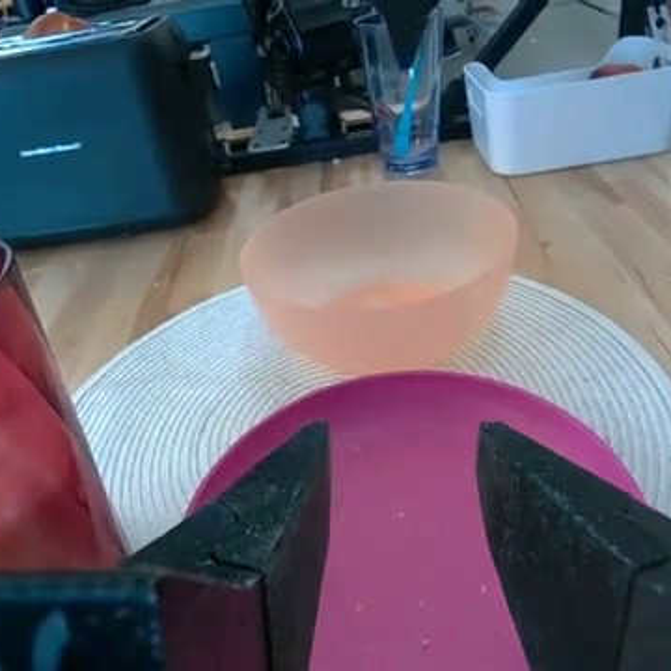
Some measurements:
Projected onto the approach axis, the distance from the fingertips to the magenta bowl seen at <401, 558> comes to 122mm.
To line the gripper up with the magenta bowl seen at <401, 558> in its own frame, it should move 12mm right and 126mm down.
